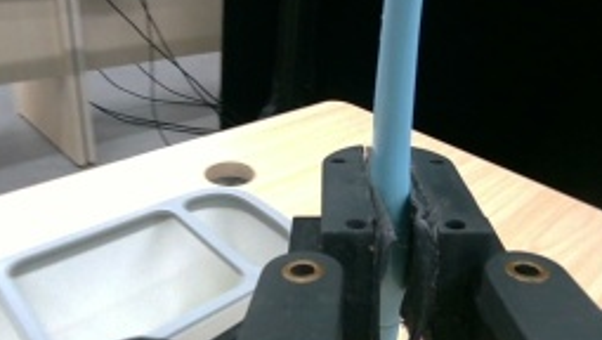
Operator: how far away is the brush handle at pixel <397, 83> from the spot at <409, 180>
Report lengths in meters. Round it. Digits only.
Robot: 0.02
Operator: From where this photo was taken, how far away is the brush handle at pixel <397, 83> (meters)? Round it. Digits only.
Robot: 0.08
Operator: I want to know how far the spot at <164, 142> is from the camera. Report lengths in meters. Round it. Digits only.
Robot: 1.84
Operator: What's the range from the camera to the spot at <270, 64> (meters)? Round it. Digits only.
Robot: 1.50
